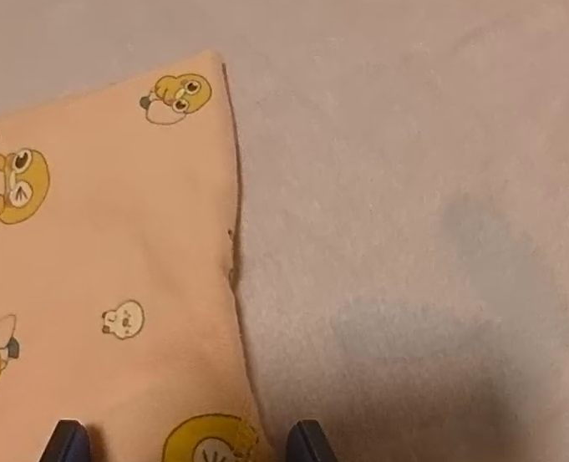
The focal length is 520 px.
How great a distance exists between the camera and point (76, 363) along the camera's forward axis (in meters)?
0.132

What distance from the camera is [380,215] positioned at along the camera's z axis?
151 millimetres

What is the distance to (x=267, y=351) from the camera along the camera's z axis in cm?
13.0

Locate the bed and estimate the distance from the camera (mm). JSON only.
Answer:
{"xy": [523, 145], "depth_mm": 160}

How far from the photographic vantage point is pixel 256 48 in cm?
20.6

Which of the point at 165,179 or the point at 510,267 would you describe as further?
the point at 165,179

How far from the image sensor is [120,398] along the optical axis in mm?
124

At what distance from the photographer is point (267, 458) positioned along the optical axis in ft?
0.365

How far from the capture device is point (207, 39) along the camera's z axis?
216 millimetres

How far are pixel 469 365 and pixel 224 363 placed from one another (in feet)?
0.206

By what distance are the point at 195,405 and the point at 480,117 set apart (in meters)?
0.132

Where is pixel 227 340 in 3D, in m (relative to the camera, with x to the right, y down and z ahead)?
(-0.014, 0.028, 0.129)

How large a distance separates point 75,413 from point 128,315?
0.031m

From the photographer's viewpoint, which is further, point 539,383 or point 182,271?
point 182,271

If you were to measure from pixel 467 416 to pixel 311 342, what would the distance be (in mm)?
44

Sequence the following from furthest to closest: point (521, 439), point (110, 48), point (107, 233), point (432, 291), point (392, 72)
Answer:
point (110, 48) → point (392, 72) → point (107, 233) → point (432, 291) → point (521, 439)

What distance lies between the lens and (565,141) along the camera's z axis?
0.522 feet

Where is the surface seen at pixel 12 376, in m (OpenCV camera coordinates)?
(-0.079, 0.042, 0.132)
